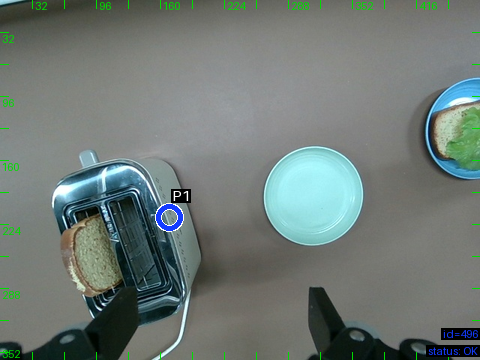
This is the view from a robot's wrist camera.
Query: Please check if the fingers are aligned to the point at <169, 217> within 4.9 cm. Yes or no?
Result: no
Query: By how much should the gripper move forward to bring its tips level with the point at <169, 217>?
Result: ~27.3 cm
